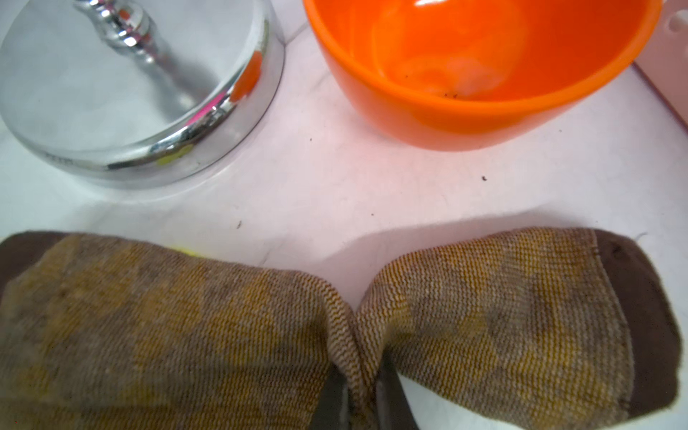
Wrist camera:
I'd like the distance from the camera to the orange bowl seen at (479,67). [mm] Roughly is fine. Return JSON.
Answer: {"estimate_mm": 116}
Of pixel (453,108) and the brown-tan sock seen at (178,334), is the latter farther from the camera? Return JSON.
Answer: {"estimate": true}
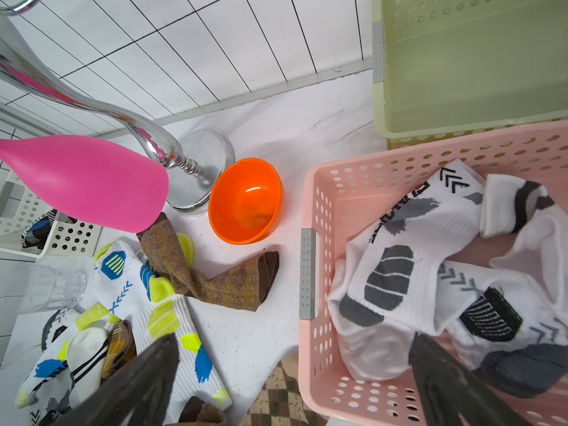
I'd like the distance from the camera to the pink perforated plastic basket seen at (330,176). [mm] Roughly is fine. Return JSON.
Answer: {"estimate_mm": 265}
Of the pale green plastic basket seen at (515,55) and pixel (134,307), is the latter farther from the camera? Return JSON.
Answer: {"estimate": true}
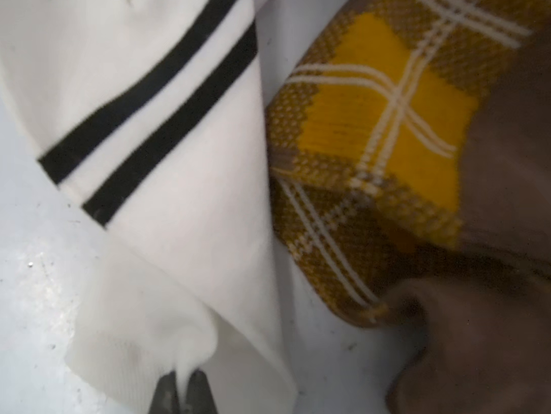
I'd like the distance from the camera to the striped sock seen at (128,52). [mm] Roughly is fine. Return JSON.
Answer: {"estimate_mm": 71}
